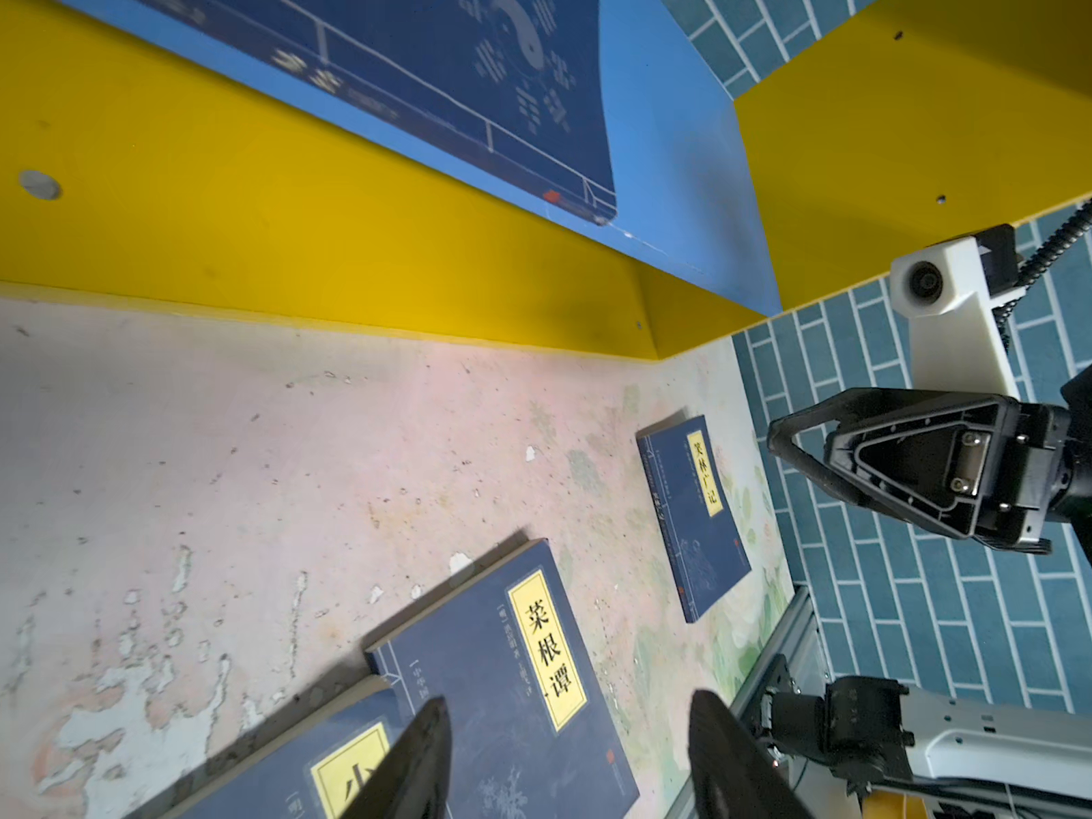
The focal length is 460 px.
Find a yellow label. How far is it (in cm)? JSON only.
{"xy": [529, 595], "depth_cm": 29.9}
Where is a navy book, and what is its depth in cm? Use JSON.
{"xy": [697, 527], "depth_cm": 50.3}
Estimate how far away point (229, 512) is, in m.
0.20
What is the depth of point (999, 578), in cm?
64.7
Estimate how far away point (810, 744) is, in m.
0.50
